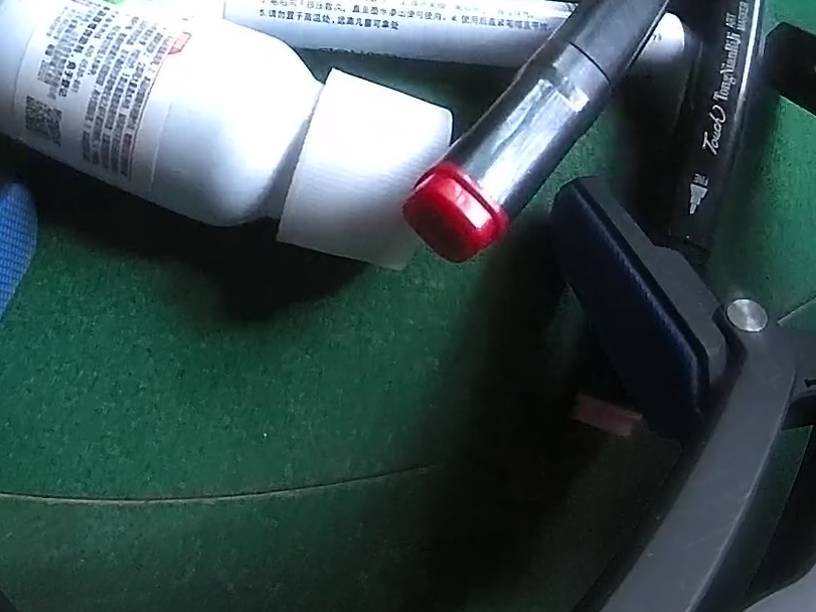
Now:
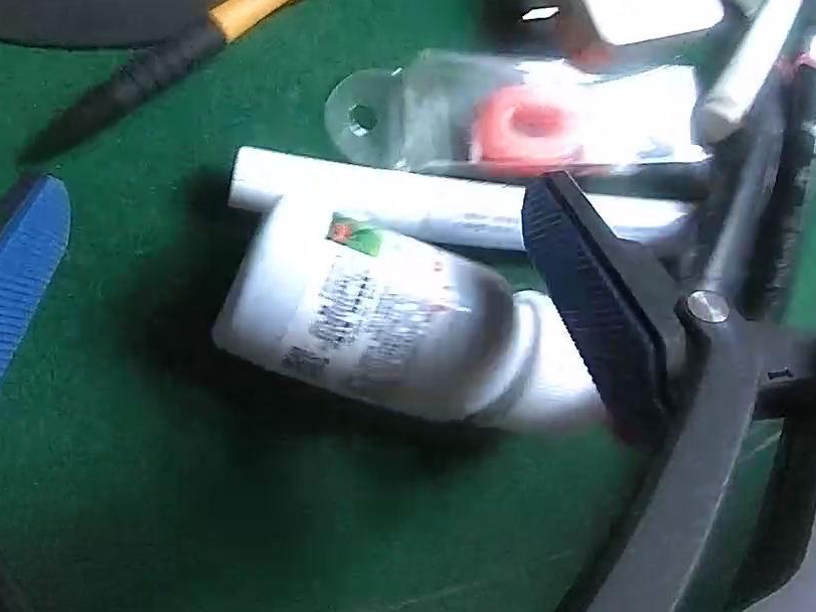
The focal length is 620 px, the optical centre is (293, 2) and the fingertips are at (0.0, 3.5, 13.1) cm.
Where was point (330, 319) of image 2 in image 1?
[56, 60]
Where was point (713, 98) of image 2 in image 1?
out of view
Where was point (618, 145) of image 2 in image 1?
out of view
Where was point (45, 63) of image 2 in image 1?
out of view
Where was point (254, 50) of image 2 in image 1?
out of view
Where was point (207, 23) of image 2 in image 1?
out of view
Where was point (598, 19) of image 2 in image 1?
out of view
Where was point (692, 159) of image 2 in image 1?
out of view
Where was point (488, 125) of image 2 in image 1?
out of view
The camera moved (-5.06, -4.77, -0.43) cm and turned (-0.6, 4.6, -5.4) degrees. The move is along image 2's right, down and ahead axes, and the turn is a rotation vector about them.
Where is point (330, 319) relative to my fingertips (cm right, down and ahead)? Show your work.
Match in image 1: (56, 60)
Lens distortion: large, but it has little effect on this depth
Without the rotation = (56, 60) rotated by (0.6, -4.6, 5.4) degrees = (-7, 30)
Parallax in x = -7 - 330 = -337 px
Pixels from centre = -7 - 293 = -300 px
Depth = (focal length * move right - pixels from centre * move ahead) / parallax = (620 * (-5.06) - (-300) * (-0.43)) / (-337) = (-3137.2 - 129) / (-337) = -3266.2 / (-337) = 9.7 cm
Right of the camera ~ 0.6 cm
Down from the camera ~ 5.5 cm
From the fingertips = (right, down, depth) - fingertips = (0.6, 5.5, 9.7) - (0.0, 3.5, 13.1) = (0.6, 2.0, -3.4) cm
Would closing now pinch that exact spot? maybe
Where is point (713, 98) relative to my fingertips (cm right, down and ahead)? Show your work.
Match in image 1: out of view, so can't triangulate
Depth ~ 13.7 cm
Right of the camera ~ 11.3 cm
Down from the camera ~ 2.5 cm
From the fingertips = (right, down, depth) - fingertips = (11.3, 2.5, 13.7) - (0.0, 3.5, 13.1) = (11.3, -1.0, 0.6) cm
Would closing now pinch that exact spot? no
